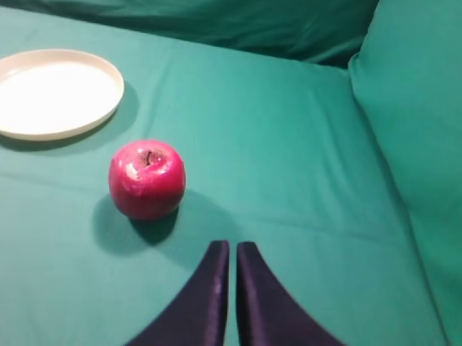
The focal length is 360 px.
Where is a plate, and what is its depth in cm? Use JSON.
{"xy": [58, 93], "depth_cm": 48.7}
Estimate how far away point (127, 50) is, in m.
0.587
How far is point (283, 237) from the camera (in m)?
0.382
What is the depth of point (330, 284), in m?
0.354
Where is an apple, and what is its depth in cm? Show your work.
Pixel: (146, 169)
Edge pixels: (146, 140), (146, 220)
Size in pixels = 220 - 140 = 80 px
Physical size: about 7.9 cm
Depth = focal length * physical size / size in pixels = 360 * 7.9 / 80 = 35.5 cm
